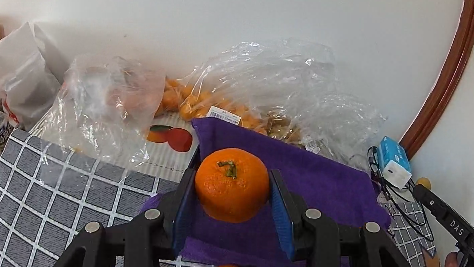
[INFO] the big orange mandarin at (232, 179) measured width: 3.9 cm
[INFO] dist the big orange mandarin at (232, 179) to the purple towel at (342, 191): 32.5 cm
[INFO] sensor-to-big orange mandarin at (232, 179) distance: 10.0 cm
